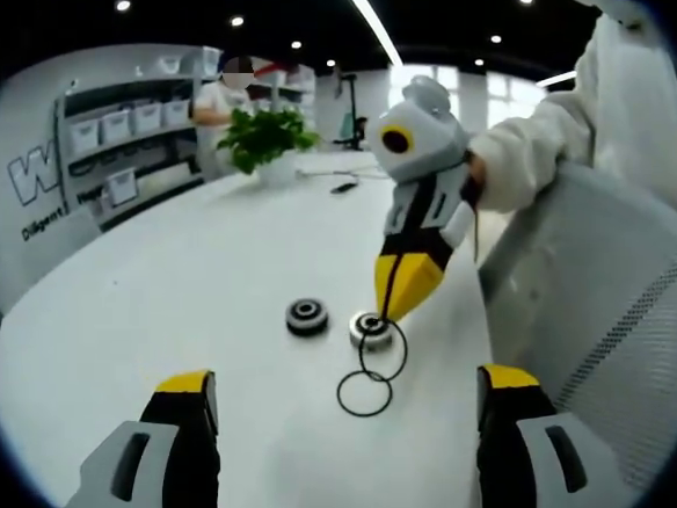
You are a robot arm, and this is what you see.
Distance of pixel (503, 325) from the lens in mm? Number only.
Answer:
240
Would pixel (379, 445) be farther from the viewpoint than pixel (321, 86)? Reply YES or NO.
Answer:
NO
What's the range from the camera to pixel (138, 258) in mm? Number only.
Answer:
413
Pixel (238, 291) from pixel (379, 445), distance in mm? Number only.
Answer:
247
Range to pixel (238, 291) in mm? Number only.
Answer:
301
